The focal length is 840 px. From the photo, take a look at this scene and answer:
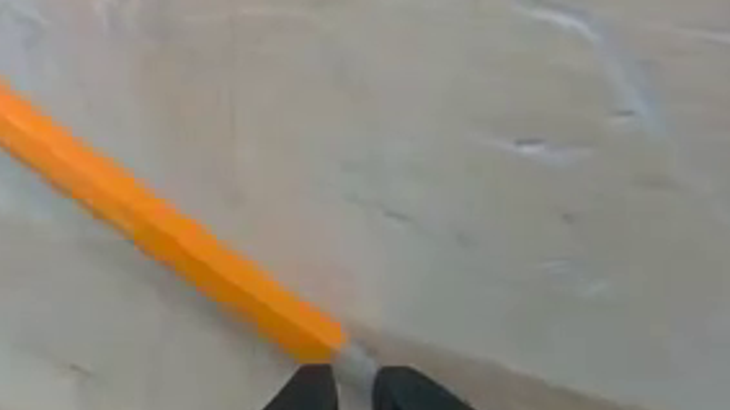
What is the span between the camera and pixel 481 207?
0.310ft

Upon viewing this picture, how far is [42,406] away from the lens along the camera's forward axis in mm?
151

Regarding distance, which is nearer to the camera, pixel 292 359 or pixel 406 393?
pixel 406 393

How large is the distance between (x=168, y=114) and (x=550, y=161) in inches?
2.04

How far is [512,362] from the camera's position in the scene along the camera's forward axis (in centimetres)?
9.8

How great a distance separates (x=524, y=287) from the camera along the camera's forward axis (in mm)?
94

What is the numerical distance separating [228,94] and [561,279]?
0.153 ft

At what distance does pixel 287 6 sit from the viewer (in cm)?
9.9

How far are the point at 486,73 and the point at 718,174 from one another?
0.025m

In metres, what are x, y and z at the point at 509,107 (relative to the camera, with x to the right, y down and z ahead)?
(0.015, -0.010, 0.090)

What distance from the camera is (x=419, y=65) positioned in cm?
9.3

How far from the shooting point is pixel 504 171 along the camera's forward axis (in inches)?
3.62

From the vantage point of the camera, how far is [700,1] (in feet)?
0.258

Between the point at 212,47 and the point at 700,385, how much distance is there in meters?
0.068

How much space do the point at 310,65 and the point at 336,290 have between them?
2.8 centimetres

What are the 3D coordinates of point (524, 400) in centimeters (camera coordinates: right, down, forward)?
(1.8, 2.3, 9.8)

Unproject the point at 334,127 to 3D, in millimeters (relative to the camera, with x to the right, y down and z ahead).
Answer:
(-4, -9, 101)

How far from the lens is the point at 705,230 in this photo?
8.4 centimetres
